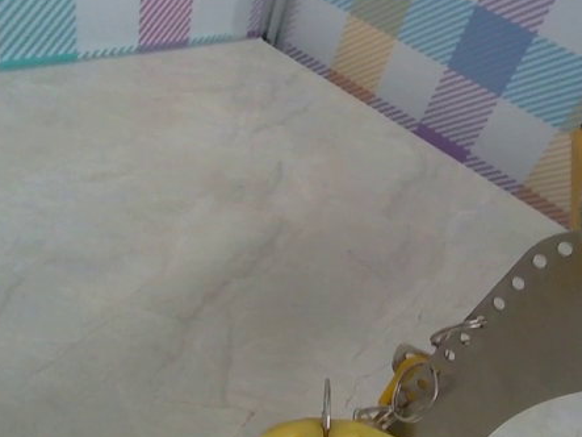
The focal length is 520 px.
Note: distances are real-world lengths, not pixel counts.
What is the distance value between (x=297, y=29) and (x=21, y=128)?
516 millimetres

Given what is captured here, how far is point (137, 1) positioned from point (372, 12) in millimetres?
331

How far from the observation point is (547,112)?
0.666m

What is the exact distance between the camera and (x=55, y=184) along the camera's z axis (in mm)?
426

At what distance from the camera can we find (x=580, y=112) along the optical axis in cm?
64.2

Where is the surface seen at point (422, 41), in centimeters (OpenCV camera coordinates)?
(18.8, -25.1, 74.2)

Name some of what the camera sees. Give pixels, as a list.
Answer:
- keyring (414, 390)

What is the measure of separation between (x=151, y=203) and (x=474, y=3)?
51.1 centimetres

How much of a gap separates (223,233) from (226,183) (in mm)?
73

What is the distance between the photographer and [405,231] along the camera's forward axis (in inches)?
20.15

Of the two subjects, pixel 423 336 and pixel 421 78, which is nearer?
pixel 423 336

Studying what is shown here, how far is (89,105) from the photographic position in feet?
1.743

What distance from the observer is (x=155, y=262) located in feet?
1.270

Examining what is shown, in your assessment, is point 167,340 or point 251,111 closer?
point 167,340

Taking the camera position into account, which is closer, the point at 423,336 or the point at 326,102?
the point at 423,336

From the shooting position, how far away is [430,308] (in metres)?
0.430

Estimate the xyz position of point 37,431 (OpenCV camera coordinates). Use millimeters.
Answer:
(-133, 111, 270)

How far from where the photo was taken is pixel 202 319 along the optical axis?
35.7 cm
